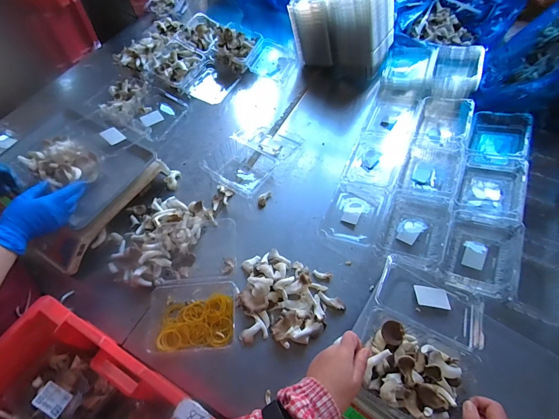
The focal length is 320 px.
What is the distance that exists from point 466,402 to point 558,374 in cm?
21.3

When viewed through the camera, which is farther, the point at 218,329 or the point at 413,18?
the point at 413,18

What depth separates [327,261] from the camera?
28.56 inches

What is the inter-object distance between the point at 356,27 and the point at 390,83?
0.206 m

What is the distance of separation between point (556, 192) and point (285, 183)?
0.659 meters

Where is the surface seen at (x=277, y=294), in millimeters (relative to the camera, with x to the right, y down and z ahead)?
(-3, 178, 660)

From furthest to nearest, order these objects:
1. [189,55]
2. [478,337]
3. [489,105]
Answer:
1. [189,55]
2. [489,105]
3. [478,337]

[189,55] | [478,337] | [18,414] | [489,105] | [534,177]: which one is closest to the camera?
[478,337]

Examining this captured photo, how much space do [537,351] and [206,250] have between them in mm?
662

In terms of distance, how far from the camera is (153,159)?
795mm

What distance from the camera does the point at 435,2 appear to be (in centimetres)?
111.0

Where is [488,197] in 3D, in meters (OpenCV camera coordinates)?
(0.552, -0.031, 0.837)

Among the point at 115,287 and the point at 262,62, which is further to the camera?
the point at 262,62

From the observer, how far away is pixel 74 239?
69.1 cm

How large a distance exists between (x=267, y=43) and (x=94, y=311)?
3.226 feet

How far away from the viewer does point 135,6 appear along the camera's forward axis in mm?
1270

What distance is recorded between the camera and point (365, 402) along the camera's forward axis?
1.658 feet

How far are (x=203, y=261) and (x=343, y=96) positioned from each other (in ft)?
2.432

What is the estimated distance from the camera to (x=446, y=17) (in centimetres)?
110.5

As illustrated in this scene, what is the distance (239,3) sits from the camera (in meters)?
1.286

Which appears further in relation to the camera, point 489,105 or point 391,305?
point 489,105

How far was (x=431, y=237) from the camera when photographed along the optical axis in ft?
2.383

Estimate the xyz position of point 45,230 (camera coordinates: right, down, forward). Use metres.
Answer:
(-0.442, 0.040, 0.596)
